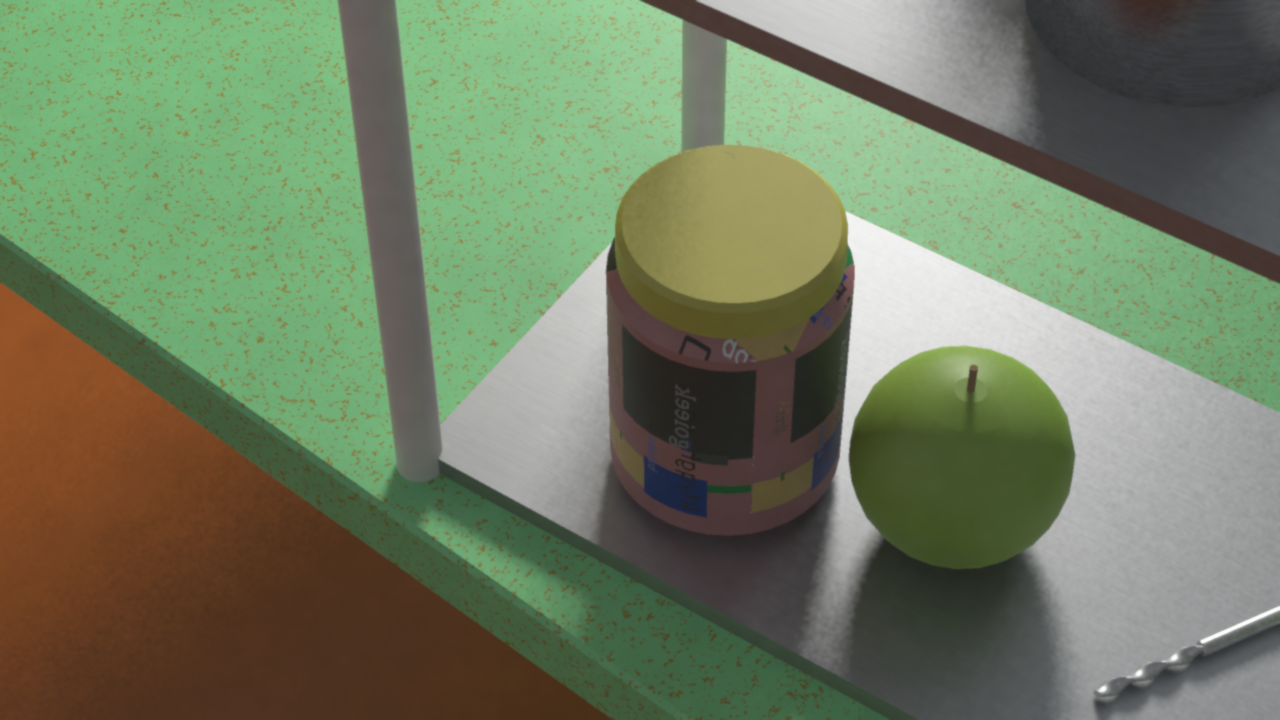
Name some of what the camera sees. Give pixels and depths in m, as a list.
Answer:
- jar (728, 338): 0.719 m

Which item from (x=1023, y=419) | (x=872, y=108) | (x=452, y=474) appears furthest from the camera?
(x=872, y=108)

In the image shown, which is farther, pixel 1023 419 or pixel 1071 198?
pixel 1071 198

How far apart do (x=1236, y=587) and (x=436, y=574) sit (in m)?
0.252

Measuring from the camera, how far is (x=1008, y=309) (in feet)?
2.800

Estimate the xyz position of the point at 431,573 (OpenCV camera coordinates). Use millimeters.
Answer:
(-67, 69, 815)

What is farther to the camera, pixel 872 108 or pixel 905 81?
pixel 872 108

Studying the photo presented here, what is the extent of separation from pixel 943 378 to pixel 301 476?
8.78 inches

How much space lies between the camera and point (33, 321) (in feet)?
5.510

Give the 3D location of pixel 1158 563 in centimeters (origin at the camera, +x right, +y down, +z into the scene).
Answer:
(16.1, 6.3, 78.3)

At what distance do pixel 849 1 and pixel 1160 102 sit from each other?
7.7cm

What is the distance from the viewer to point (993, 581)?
2.557ft

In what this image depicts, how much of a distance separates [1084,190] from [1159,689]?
0.792 feet

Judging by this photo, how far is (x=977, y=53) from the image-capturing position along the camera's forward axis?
583 millimetres

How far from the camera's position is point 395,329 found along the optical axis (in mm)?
761

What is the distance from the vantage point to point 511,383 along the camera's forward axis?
2.734ft

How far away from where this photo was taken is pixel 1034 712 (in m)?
0.748

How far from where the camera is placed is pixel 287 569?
1.544 metres
